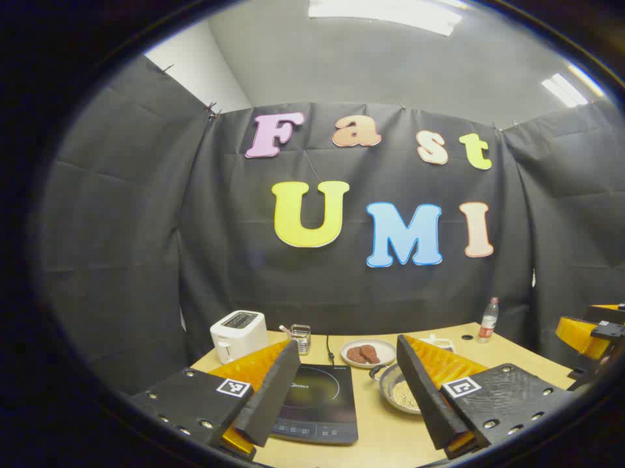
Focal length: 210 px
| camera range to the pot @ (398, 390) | 38.1 cm |
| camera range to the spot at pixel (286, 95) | 191.1 cm |
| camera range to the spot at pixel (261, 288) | 93.6 cm |
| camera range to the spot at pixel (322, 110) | 97.6 cm |
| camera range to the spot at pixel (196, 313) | 95.7 cm |
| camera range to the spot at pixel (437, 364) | 8.1 cm |
